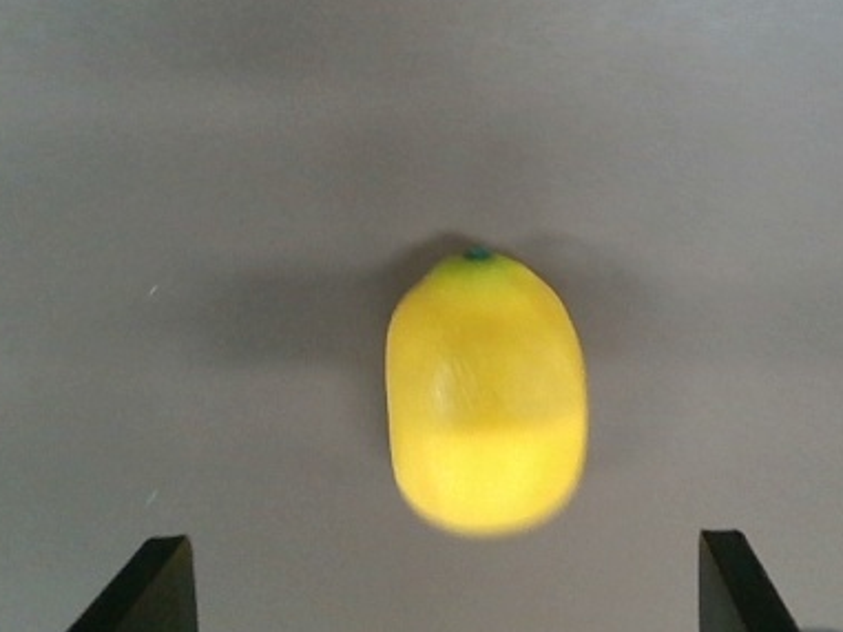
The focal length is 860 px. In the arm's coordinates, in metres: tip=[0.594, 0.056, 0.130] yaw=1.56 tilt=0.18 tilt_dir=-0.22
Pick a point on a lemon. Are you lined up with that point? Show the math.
Lemon: at (485, 374)
Where the gripper would land: (470, 378)
Error right in the picture ≈ 0.004 m
Error up in the picture ≈ 0.000 m
Picture right, in the arm's axes = (cos(yaw), sin(yaw)) = (cos(1.56), sin(1.56)) = (0.011, 1.000)
Picture up, in the arm's axes = (-sin(yaw), cos(yaw)) = (-1.000, 0.011)
Move = error right × picture right + error up × picture up = 0.004 × (0.011, 1.000) + 0.000 × (-1.000, 0.011) = (0.000, 0.004) m
Target = tip + move = (0.594, 0.056) + (0.000, 0.004) = (0.594, 0.060) m
Distance to move = √(0.000² + 0.004²) = 0.004 m
Lined up (within 0.02 m)? 0.004 < 0.02, so yes
